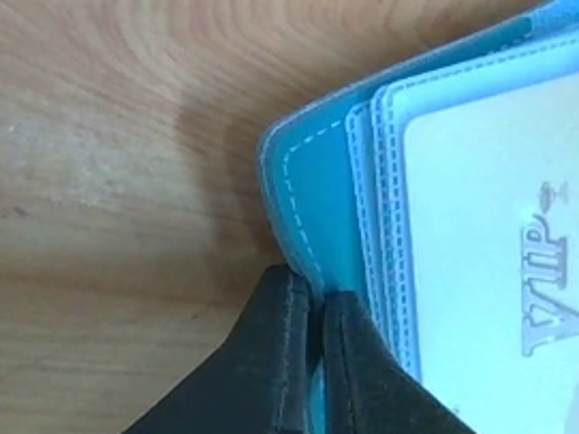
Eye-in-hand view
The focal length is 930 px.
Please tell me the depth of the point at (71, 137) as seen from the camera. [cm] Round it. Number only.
13

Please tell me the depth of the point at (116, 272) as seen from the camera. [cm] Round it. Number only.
14

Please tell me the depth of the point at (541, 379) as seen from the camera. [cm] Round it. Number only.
17

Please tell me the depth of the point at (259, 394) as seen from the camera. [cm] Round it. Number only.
10

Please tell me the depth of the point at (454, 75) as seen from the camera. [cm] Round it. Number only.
14

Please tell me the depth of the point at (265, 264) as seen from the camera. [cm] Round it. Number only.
15

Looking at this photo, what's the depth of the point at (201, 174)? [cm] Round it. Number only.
14

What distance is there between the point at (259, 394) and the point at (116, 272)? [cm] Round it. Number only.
5

